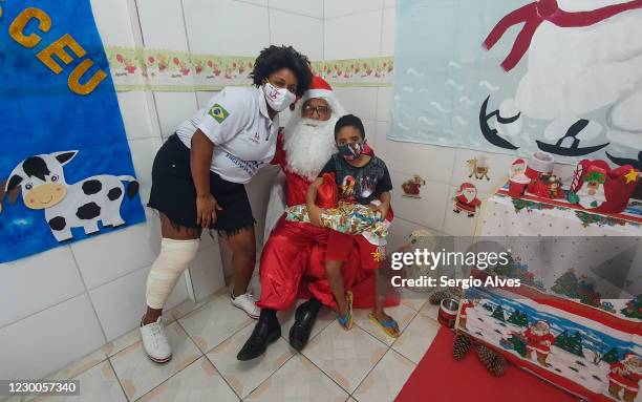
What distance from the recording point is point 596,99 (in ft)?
3.32

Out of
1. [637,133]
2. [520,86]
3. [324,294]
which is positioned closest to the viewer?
[637,133]

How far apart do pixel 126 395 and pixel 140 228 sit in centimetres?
62

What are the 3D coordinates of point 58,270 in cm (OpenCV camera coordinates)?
(-97, 25, 107)

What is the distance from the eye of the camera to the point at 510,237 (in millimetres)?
1032

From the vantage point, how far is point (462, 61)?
1262mm

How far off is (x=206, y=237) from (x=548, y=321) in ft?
4.79

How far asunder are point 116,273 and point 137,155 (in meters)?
0.50

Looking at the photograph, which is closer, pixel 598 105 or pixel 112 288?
pixel 598 105

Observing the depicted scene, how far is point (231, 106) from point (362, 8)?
100 centimetres

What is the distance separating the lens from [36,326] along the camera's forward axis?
3.51 feet

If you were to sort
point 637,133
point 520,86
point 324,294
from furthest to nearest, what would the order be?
point 324,294
point 520,86
point 637,133

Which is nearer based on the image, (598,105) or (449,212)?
(598,105)

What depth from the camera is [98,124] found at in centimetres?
103

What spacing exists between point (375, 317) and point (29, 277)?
53.5 inches

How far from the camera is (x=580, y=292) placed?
37.6 inches

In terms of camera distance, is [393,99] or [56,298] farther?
[393,99]

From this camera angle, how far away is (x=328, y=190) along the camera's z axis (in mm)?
1270

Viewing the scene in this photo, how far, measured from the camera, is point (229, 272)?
1.66 metres

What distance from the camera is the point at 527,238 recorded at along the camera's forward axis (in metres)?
1.00

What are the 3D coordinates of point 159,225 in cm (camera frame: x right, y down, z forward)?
(-72, 11, 130)

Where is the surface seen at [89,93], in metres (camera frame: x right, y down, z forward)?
(-0.79, -0.37, 1.00)

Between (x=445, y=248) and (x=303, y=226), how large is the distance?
0.80 metres
